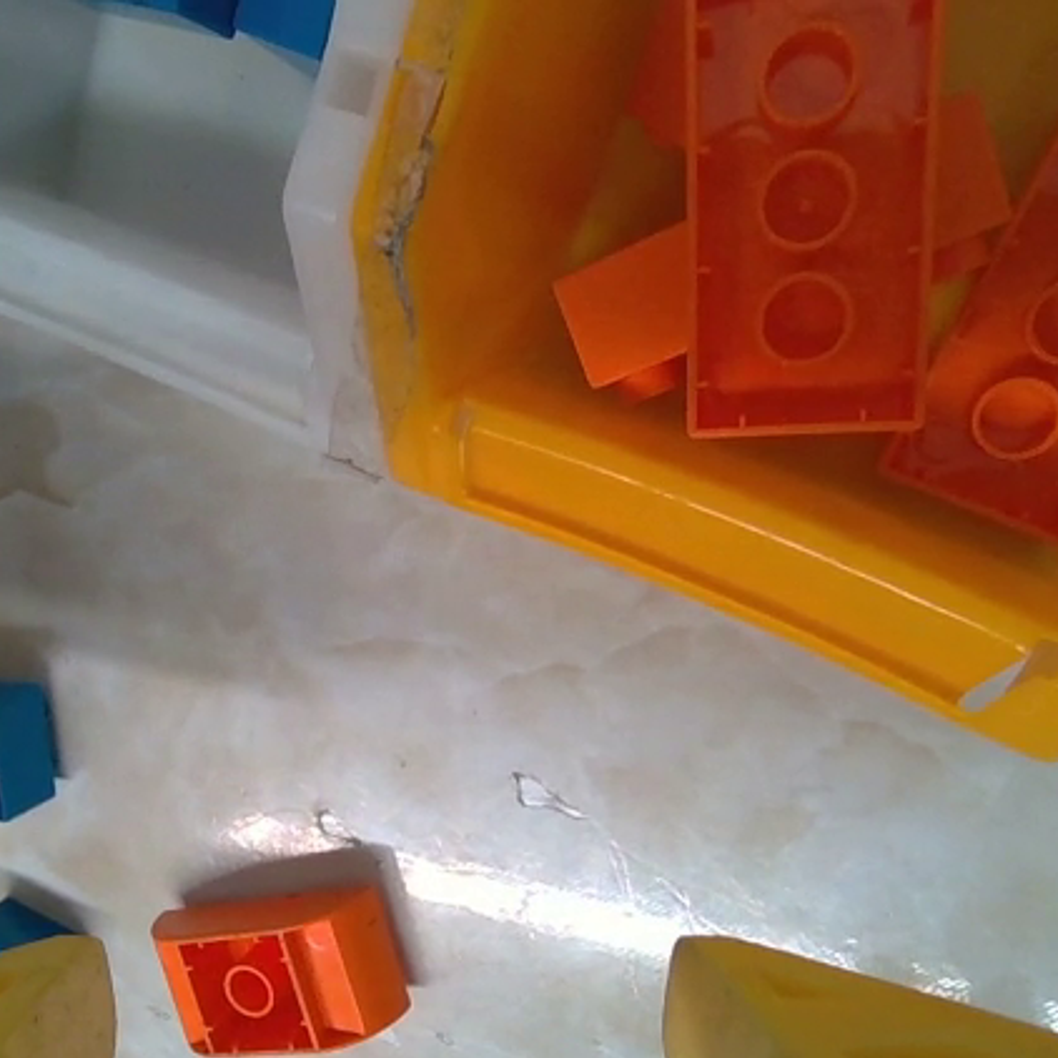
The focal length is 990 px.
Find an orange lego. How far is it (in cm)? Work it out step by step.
Position in the image: (297, 971)
Edges: (170, 990), (399, 961)
Apparent size = sqrt((399 - 170)^2 + (990 - 961)^2) = 231 px
Actual size: about 5.7 cm
Depth = focal length * actual size / apparent size = 990 * 5.7 / 231 = 24.4 cm
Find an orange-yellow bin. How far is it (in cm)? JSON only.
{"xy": [515, 169], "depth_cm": 14.5}
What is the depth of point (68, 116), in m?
0.220
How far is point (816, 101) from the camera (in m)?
0.133
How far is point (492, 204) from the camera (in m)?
0.143
